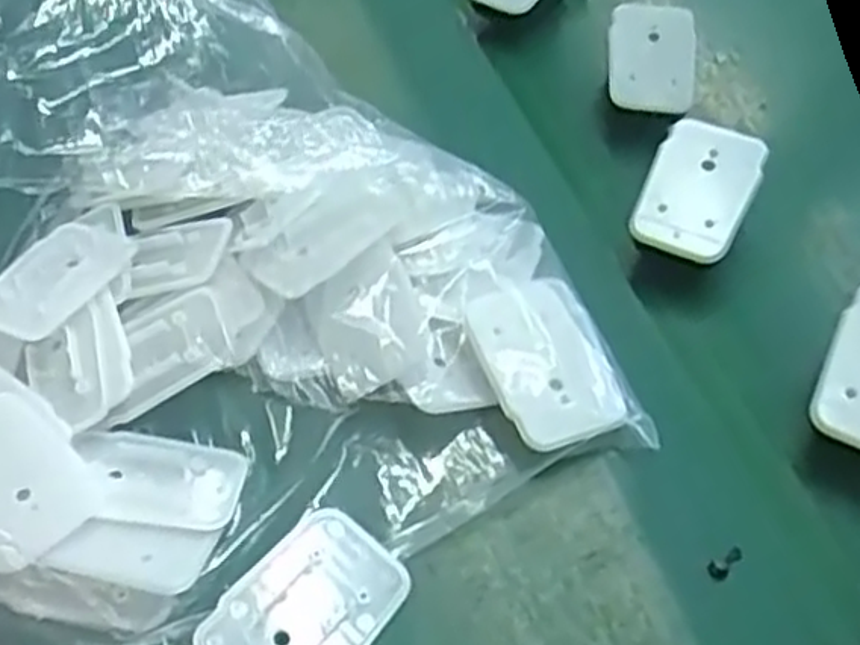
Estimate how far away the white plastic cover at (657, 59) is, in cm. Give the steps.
Endpoints: (651, 4), (651, 113)
Physical span ≈ 5.6 cm
Apparent span = 113 − 4 = 109 px
Focal length ≈ 990 px
Distance = focal length × physical span / apparent span = 990 × 5.6 / 109 = 50.9 cm
